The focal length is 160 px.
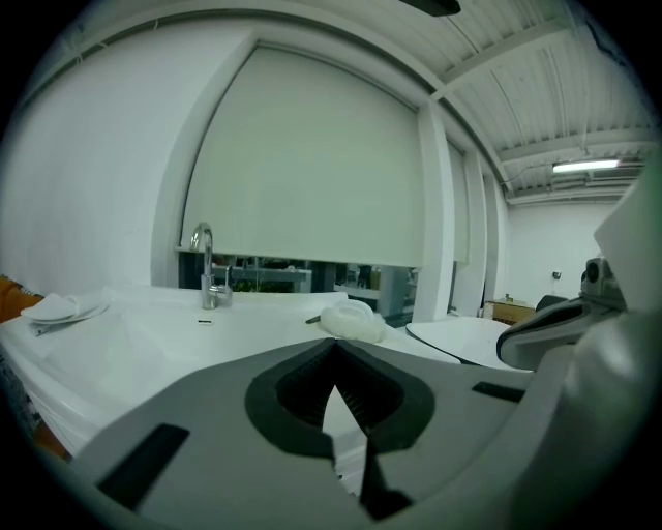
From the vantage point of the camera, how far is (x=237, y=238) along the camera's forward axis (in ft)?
2.15

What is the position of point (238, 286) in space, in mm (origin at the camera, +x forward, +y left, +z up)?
(1162, 772, -204)

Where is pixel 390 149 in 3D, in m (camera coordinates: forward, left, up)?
(0.980, -0.433, 0.837)

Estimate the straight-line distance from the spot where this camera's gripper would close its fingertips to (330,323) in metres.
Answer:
0.31

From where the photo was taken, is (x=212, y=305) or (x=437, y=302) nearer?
(x=212, y=305)

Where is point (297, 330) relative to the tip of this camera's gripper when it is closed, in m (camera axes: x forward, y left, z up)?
(0.300, 0.106, -0.141)

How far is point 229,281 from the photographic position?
429mm

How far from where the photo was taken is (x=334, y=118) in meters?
0.79

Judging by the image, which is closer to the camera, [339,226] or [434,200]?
[339,226]

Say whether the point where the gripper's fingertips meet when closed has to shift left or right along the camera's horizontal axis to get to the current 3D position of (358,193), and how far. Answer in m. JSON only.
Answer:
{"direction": "right", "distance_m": 0.149}

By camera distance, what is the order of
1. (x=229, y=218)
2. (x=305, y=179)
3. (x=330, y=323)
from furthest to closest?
1. (x=305, y=179)
2. (x=229, y=218)
3. (x=330, y=323)

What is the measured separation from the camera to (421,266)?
1.17 meters

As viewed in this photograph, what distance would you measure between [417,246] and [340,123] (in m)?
1.04

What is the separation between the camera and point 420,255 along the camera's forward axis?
3.799 ft

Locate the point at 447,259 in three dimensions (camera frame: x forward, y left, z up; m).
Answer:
(1.067, -0.904, 0.017)

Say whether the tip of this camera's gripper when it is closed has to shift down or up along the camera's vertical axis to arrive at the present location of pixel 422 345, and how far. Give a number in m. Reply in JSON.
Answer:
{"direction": "down", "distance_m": 0.140}

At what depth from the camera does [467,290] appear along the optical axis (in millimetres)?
1583

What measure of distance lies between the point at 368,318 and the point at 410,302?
1.41m

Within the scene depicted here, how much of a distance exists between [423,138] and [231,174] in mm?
1602

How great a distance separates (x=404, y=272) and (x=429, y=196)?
766mm

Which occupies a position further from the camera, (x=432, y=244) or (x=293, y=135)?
(x=432, y=244)

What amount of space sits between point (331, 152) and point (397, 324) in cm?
144.2

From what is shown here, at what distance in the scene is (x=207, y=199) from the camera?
22.84 inches

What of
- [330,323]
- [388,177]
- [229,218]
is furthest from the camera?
[388,177]

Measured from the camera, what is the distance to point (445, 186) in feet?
3.41

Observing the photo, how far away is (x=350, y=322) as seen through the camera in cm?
38.2

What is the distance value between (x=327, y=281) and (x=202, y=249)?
2.174 feet
